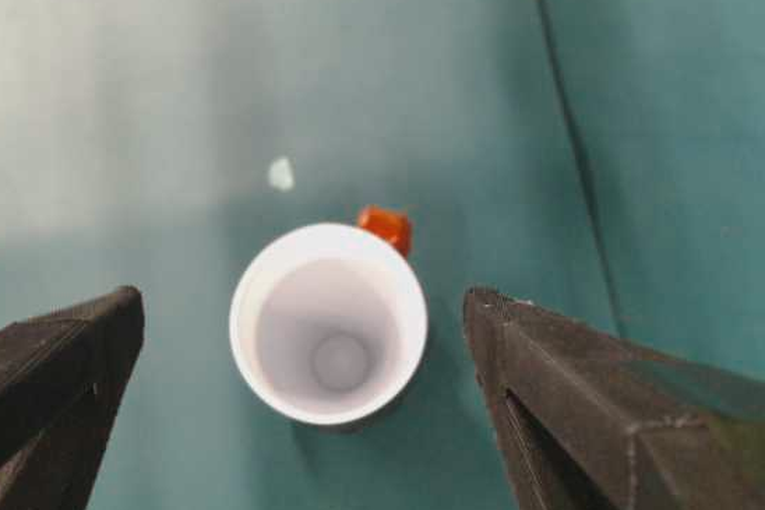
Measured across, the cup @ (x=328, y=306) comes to 8cm.
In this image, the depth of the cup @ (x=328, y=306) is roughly 40cm.
